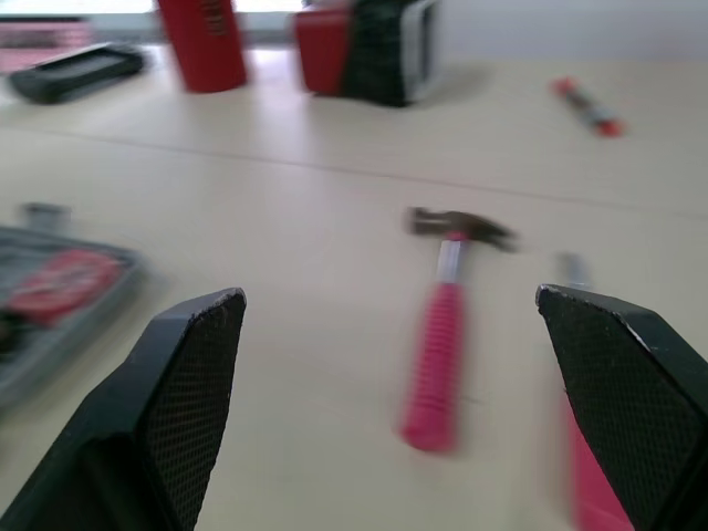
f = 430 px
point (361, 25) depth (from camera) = 474 millimeters.
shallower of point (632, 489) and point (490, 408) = Point (632, 489).
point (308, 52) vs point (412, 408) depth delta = 330 millimeters.
